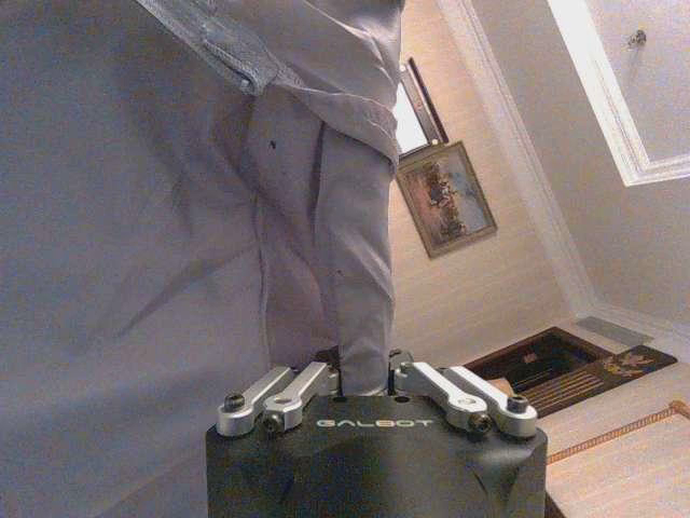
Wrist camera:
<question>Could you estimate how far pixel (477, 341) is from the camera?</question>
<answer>Maybe 3.679 meters.</answer>
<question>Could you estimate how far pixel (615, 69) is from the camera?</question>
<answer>Maybe 2.415 meters.</answer>
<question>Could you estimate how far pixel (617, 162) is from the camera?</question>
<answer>Maybe 2.549 meters.</answer>
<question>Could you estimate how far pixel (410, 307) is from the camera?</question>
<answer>Maybe 3.679 meters.</answer>
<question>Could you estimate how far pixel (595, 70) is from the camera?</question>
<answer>Maybe 2.492 meters.</answer>
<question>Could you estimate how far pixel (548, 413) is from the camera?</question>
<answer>Maybe 2.459 meters.</answer>
